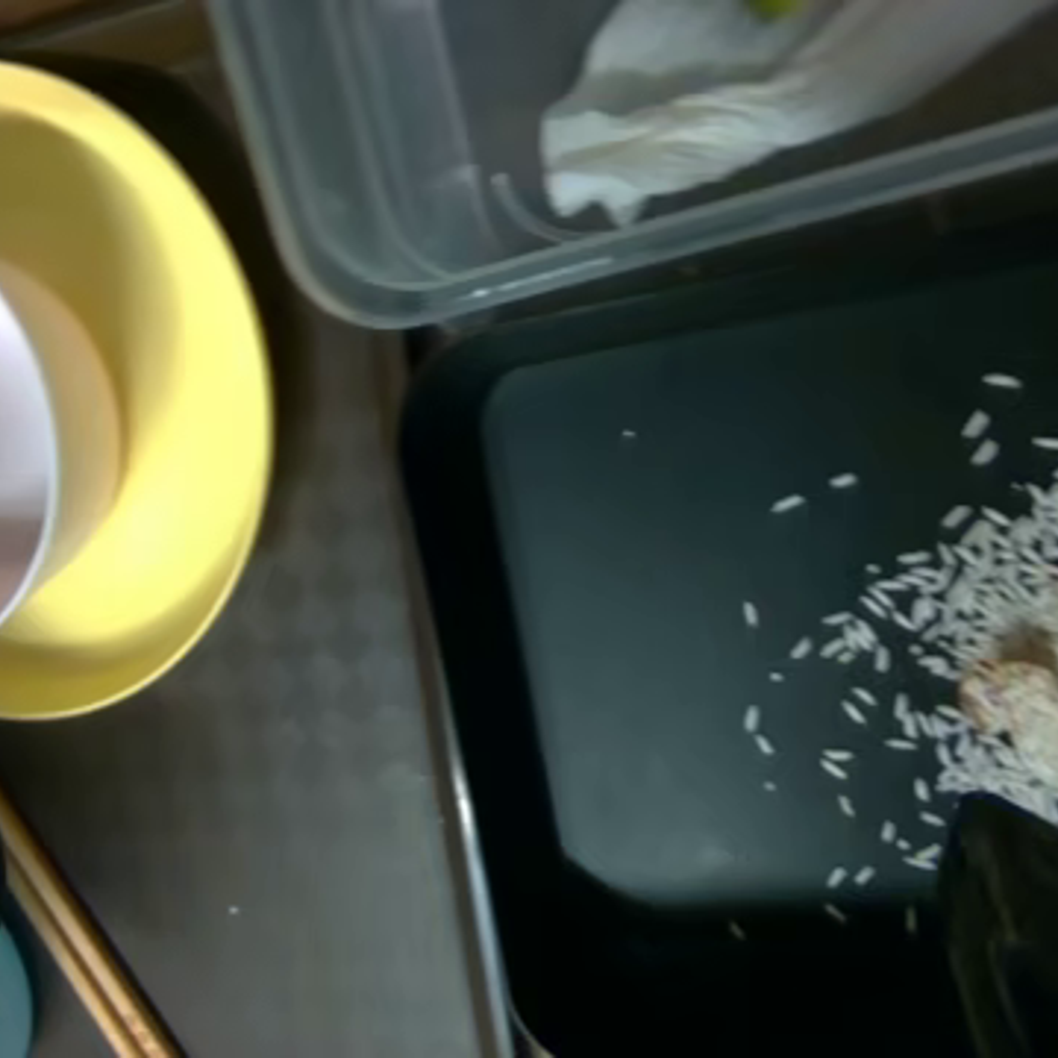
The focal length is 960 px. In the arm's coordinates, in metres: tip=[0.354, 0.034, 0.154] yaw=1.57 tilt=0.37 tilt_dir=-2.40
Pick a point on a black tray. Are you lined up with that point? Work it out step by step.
Black tray: at (645, 589)
Going straight down, the gripper lands at: (620, 564)
Gap right in the picture ≈ 0.006 m
Gap up in the picture ≈ -0.006 m
Picture right, in the arm's axes = (cos(yaw), sin(yaw)) = (cos(1.57), sin(1.57)) = (0.001, 1.000)
Picture up, in the arm's axes = (-sin(yaw), cos(yaw)) = (-1.000, 0.001)
Move = gap right × picture right + gap up × picture up = 0.006 × (0.001, 1.000) + (-0.006) × (-1.000, 0.001) = (0.006, 0.006) m
Goal = tip + move = (0.354, 0.034) + (0.006, 0.006) = (0.360, 0.040) m
Distance to move = √(0.006² + 0.006²) = 0.008 m
Lined up (within 0.02 m)? 0.008 < 0.02, so yes
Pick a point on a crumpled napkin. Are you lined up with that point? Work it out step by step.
Crumpled napkin: at (706, 107)
Going straight down, the gripper lands at: (620, 564)
Gap right in the picture ≈ 0.018 m
Gap up in the picture ≈ 0.107 m
Picture right, in the arm's axes = (cos(yaw), sin(yaw)) = (cos(1.57), sin(1.57)) = (0.001, 1.000)
Picture up, in the arm's axes = (-sin(yaw), cos(yaw)) = (-1.000, 0.001)
Move = gap right × picture right + gap up × picture up = 0.018 × (0.001, 1.000) + 0.107 × (-1.000, 0.001) = (-0.107, 0.018) m
Goal = tip + move = (0.354, 0.034) + (-0.107, 0.018) = (0.247, 0.052) m
Distance to move = √((-0.107)² + 0.018²) = 0.109 m
Lined up (within 0.02 m)? 0.109 ≥ 0.02, so no
